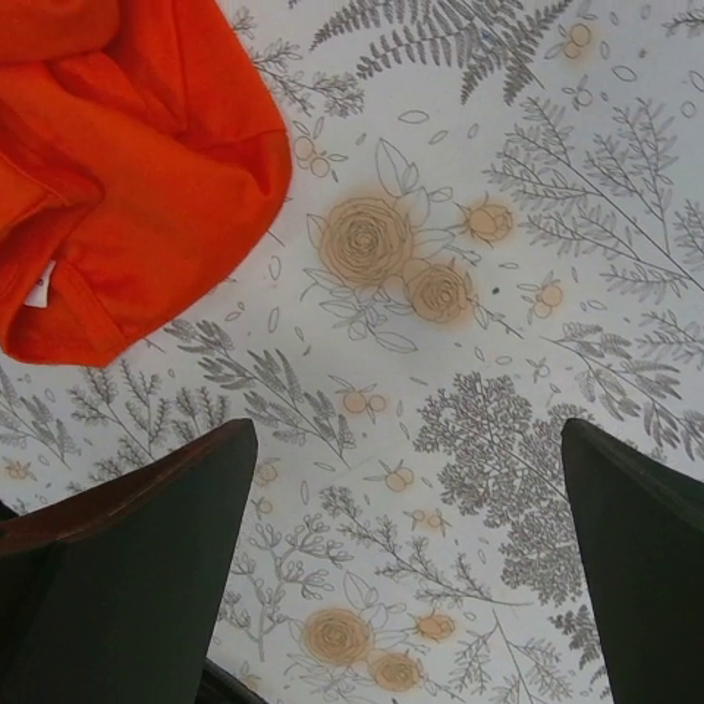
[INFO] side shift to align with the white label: left: 16.8 cm
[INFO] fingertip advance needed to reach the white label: 10.6 cm
